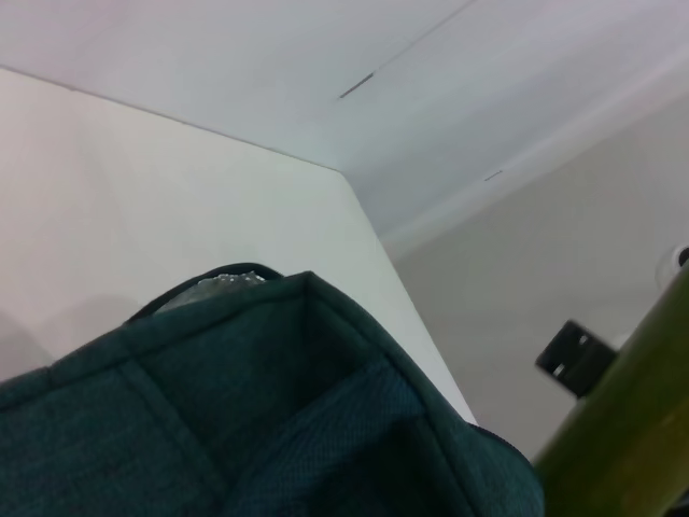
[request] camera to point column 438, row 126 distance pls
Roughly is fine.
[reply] Looks like 92 centimetres.
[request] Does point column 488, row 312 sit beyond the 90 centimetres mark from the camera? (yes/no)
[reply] yes
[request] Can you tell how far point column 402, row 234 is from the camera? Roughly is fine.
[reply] 146 centimetres or so.
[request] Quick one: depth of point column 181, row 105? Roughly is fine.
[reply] The depth is 59 centimetres.
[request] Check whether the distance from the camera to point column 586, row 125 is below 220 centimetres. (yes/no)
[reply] yes
